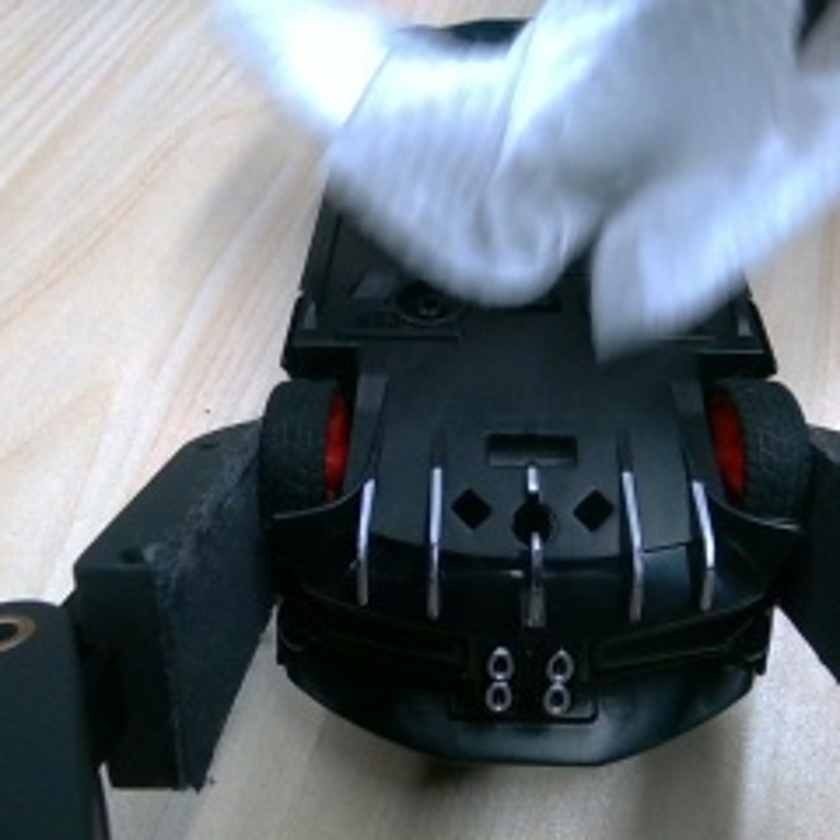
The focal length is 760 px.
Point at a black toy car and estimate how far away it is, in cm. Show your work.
Pixel: (533, 498)
Edges: (260, 457), (782, 563)
Span in the image = √((782 − 260)² + (563 − 457)²) = 533 px
Physical span ≈ 5.8 cm
Distance from the camera = focal length × physical span / span in the image = 760 × 5.8 / 533 = 8.3 cm
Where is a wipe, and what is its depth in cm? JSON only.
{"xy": [652, 134], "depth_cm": 9.5}
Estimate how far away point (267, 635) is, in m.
0.107
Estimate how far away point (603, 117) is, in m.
0.093
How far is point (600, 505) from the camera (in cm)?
8.0
